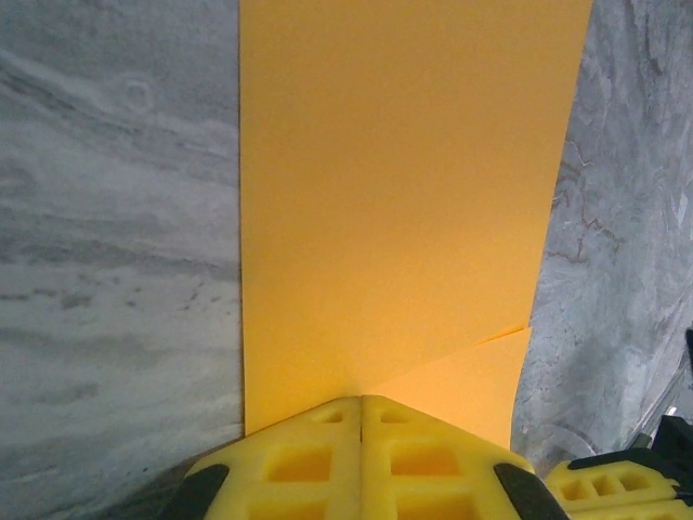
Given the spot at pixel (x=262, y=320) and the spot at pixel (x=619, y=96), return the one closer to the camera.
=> The spot at pixel (x=262, y=320) is closer.
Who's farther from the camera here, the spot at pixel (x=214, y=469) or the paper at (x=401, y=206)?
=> The paper at (x=401, y=206).
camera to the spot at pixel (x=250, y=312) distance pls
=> 69 millimetres.
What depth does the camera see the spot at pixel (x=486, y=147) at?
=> The depth is 103 millimetres.
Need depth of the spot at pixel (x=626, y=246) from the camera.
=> The spot at pixel (x=626, y=246) sits about 215 millimetres away.
